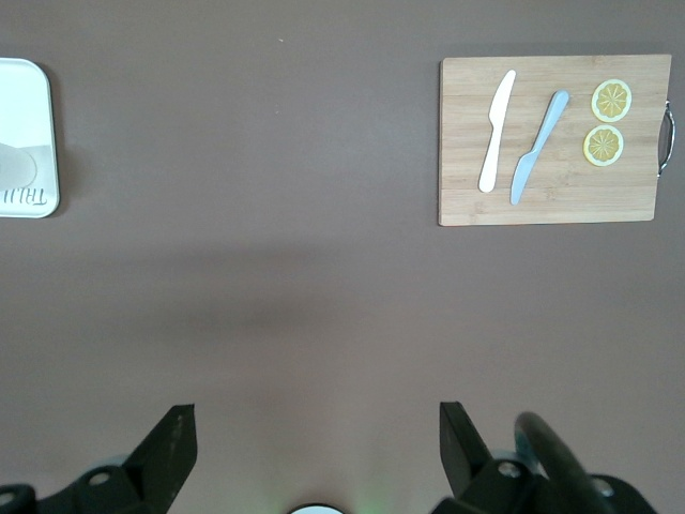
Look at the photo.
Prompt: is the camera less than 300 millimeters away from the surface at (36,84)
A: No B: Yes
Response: A

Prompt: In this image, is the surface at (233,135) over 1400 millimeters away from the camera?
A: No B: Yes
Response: A

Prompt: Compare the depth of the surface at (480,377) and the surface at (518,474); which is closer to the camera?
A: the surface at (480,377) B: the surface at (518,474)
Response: B

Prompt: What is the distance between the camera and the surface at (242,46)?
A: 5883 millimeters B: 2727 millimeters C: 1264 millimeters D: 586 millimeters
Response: D

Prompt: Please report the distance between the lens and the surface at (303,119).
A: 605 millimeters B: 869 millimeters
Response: A

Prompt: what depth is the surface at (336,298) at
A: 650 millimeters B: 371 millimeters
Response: A

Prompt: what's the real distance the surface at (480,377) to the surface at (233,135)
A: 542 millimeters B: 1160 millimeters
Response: A

